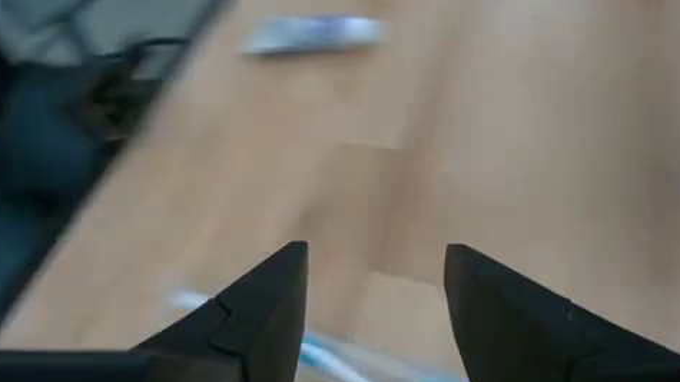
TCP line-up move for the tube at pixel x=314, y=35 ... Left: 3.0 cm, then up: 3.6 cm.
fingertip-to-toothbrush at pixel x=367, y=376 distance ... 12.1 cm.
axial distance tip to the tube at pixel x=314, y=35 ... 25.2 cm.
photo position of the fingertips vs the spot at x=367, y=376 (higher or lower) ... Higher.
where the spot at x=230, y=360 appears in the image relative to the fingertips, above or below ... Below.
